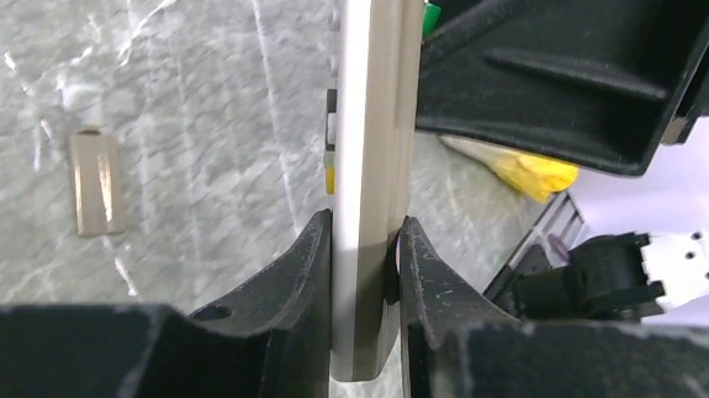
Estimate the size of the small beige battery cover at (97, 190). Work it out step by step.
Physical span ~ 6.1 cm
Opposite edges: (91, 128), (102, 235)
Apparent span = sqrt((102 - 91)**2 + (235 - 128)**2) = 108 px
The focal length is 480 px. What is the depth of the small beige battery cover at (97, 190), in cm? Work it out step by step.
Distance = focal length * physical span / apparent span = 480 * 6.1 / 108 = 27.1 cm
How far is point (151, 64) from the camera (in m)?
0.319
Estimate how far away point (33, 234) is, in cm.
23.7
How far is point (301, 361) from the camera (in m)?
0.072
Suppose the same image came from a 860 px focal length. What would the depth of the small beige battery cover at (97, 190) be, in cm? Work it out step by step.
Distance = focal length * physical span / apparent span = 860 * 6.1 / 108 = 48.6 cm
